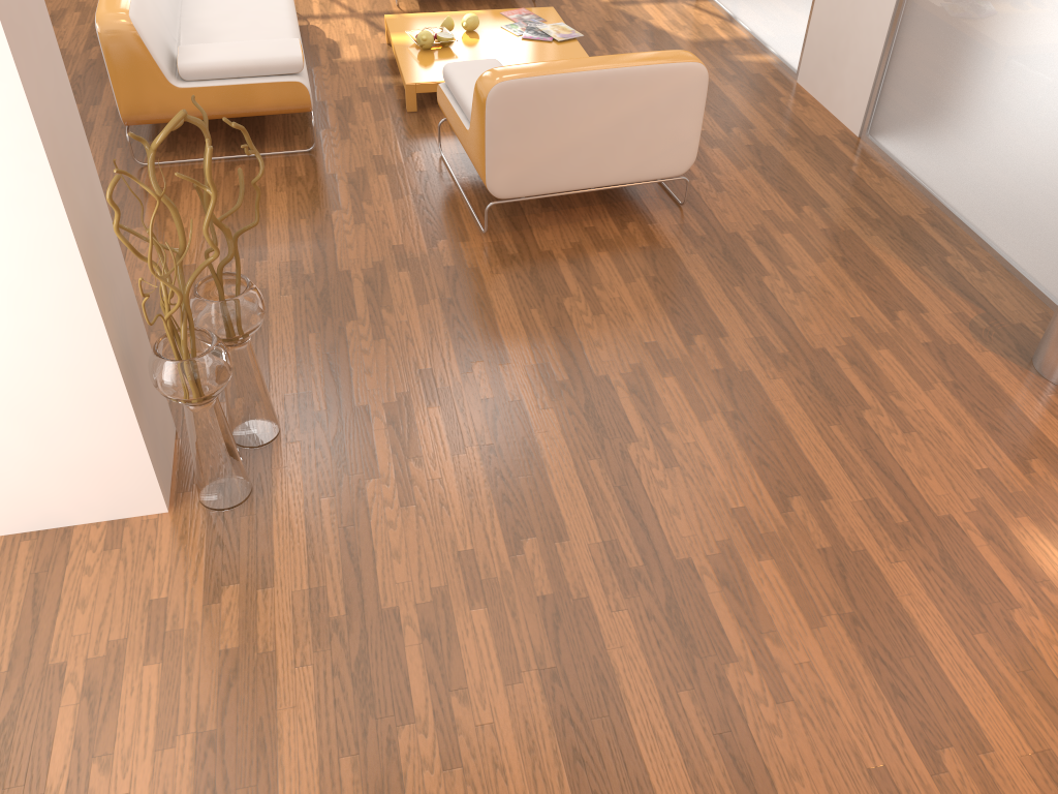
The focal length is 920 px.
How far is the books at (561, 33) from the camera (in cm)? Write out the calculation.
Edge pixels: (535, 26), (582, 35)
True size ~ 27.0 cm
Apparent size = sqrt((582 - 535)**2 + (35 - 26)**2) = 48 px
Depth = focal length * true size / apparent size = 920 * 27.0 / 48 = 517.5 cm
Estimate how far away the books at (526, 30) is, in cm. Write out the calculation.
Edge pixels: (501, 26), (552, 41)
True size ~ 29.9 cm
Apparent size = sqrt((552 - 501)**2 + (41 - 26)**2) = 53 px
Depth = focal length * true size / apparent size = 920 * 29.9 / 53 = 519.0 cm
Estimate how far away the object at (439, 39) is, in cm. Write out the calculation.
Edge pixels: (410, 38), (455, 36)
True size ~ 24.2 cm
Apparent size = sqrt((455 - 410)**2 + (38 - 36)**2) = 45 px
Depth = focal length * true size / apparent size = 920 * 24.2 / 45 = 494.8 cm
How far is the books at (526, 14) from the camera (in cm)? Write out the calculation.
Edge pixels: (501, 13), (545, 19)
True size ~ 25.8 cm
Apparent size = sqrt((545 - 501)**2 + (19 - 13)**2) = 44 px
Depth = focal length * true size / apparent size = 920 * 25.8 / 44 = 539.5 cm
